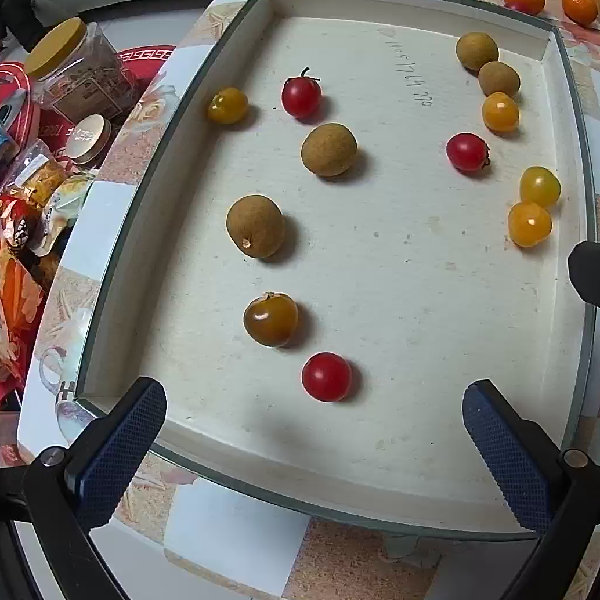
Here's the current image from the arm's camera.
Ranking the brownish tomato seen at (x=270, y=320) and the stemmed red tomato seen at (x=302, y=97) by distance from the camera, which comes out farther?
stemmed red tomato
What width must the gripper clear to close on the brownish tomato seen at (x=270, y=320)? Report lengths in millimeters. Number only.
22
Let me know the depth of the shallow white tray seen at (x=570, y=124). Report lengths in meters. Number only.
0.146
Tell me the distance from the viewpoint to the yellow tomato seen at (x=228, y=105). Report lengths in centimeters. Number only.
17.8
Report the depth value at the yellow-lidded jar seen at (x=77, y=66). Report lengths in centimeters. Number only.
33.4
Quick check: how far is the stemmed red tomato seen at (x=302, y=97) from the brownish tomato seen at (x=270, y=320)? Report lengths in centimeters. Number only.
11.6
